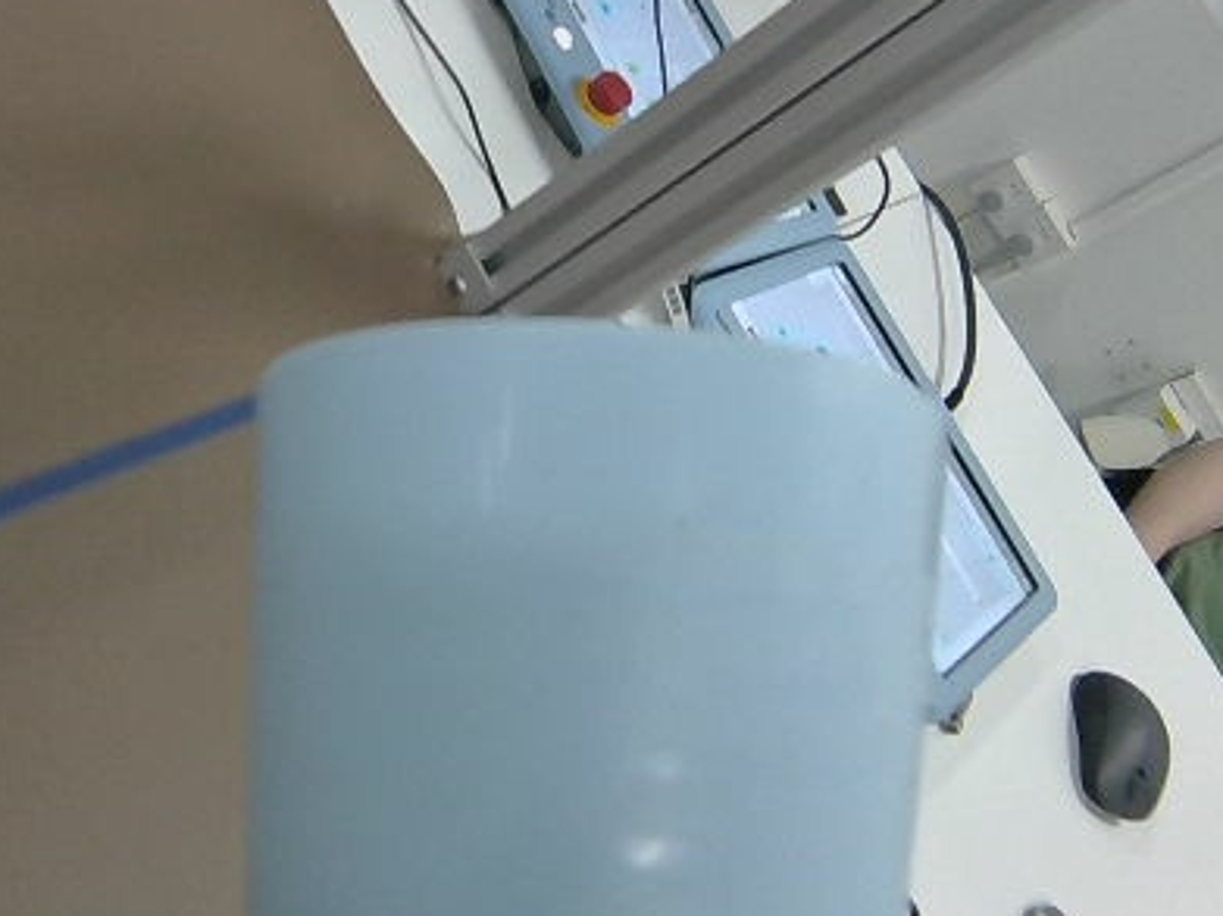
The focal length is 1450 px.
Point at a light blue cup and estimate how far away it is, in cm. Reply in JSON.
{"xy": [595, 576], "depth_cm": 10.2}
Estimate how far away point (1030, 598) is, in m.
0.976
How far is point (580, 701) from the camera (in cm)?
10.2
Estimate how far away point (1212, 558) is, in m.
1.459
